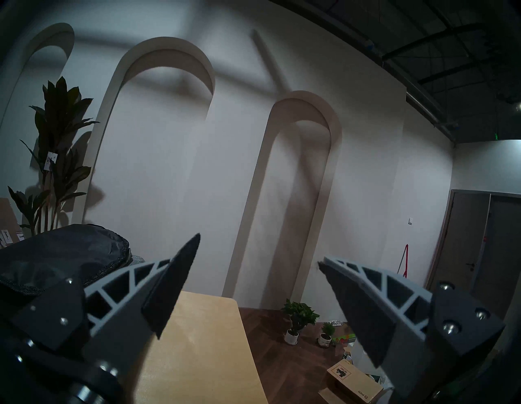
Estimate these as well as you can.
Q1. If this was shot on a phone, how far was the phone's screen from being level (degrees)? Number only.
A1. 90

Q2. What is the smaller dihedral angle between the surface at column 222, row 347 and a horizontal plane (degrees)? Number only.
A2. 0

